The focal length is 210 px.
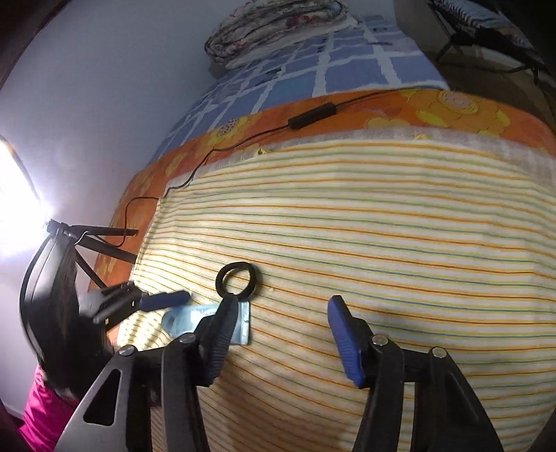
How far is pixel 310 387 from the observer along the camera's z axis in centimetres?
12.0

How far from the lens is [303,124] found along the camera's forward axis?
0.255 metres

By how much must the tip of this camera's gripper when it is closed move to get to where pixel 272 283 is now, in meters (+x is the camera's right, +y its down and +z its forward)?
(-0.007, -0.004, 0.037)

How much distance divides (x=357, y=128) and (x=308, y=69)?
365mm

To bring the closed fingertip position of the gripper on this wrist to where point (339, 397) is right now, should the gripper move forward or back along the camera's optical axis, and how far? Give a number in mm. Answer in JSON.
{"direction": "back", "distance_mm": 21}

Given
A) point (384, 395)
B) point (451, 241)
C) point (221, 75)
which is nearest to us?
point (384, 395)

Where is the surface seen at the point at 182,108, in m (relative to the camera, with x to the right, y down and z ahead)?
(-0.478, -0.661, 0.827)

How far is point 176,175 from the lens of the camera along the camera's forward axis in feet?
1.291

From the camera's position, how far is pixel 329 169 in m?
0.180

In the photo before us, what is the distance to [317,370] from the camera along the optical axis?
0.404 ft

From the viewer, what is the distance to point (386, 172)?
0.154 metres

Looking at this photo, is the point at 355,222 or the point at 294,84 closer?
the point at 355,222

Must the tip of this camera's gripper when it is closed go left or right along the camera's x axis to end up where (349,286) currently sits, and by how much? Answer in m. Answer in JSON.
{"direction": "right", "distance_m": 0.047}

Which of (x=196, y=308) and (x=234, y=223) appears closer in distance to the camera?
(x=196, y=308)

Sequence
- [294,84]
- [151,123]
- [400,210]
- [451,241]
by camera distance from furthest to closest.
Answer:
1. [151,123]
2. [294,84]
3. [400,210]
4. [451,241]

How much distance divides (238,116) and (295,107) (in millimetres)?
207

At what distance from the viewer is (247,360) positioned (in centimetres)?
14.9

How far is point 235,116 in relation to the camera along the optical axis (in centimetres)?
45.1

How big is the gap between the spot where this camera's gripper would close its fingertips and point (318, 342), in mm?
40

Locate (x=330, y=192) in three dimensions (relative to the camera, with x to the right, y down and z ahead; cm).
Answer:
(4.3, -4.2, 17.3)

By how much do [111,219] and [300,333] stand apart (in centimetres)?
82.8

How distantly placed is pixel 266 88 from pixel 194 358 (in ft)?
1.946

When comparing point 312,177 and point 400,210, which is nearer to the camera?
point 400,210

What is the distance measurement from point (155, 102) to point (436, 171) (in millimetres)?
1076

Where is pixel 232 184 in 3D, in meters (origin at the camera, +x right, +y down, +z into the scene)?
(-0.054, -0.066, 0.238)

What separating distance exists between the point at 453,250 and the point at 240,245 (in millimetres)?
178

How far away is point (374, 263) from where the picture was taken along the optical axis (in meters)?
0.135
